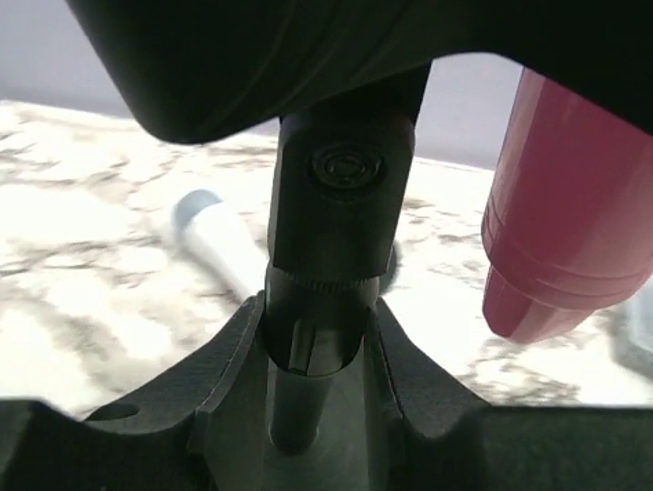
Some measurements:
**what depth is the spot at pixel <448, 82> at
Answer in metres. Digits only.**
0.576

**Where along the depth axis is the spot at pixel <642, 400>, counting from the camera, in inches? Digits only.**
17.7

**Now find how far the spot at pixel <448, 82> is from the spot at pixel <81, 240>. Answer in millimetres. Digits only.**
395

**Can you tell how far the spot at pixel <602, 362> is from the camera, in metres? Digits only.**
0.470

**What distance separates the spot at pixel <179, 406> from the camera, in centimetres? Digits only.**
7.7

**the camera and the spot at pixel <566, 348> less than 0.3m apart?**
no

